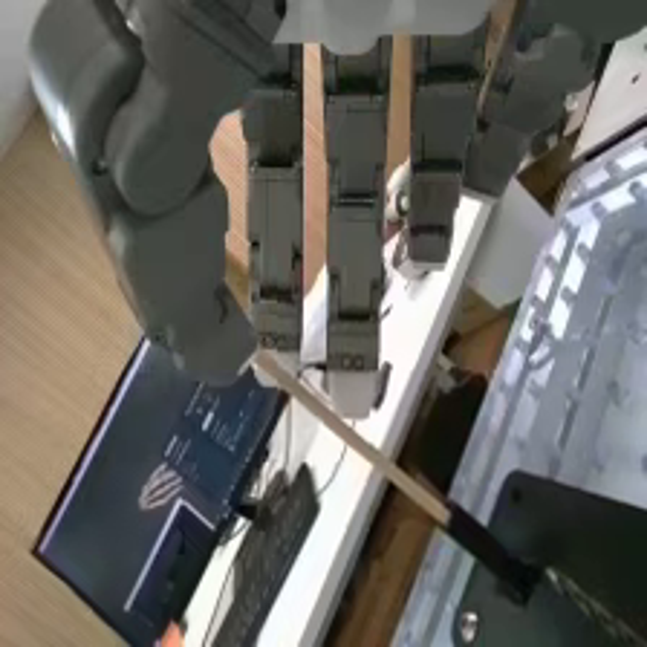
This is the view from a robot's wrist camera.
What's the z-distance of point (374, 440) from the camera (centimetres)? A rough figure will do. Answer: Around 58 centimetres.
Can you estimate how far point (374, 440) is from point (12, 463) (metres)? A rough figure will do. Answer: Around 2.58 metres.
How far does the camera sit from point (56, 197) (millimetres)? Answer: Around 2423 millimetres.
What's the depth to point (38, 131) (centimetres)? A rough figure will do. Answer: Around 240 centimetres.
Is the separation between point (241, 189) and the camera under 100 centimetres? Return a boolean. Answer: False
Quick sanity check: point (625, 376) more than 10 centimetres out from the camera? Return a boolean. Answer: True
